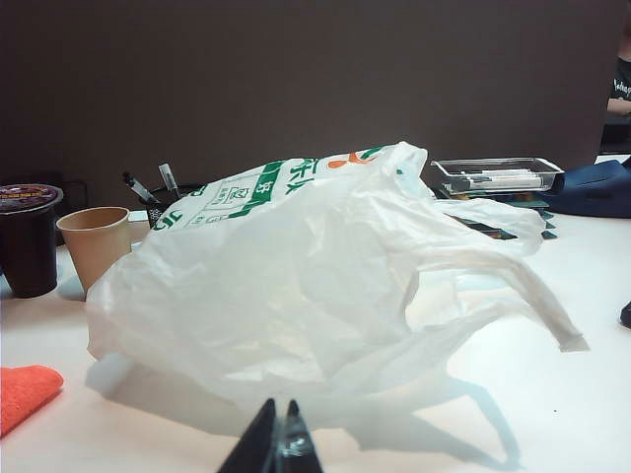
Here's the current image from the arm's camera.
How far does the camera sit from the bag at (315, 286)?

It's about 12.3 inches away.

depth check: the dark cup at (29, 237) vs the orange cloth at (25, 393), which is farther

That would be the dark cup.

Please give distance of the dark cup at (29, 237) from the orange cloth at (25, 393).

Somewhere around 8.4 inches.

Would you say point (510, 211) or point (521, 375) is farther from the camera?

My answer is point (510, 211).

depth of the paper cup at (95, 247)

Roughly 18.7 inches from the viewpoint.

